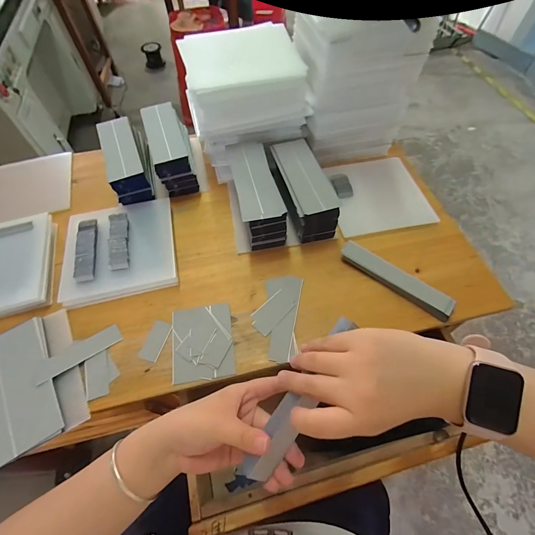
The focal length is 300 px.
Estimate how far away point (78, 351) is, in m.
0.379
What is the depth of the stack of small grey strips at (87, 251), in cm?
43.8
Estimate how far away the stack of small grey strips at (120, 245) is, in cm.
44.6
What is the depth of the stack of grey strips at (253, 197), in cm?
46.5
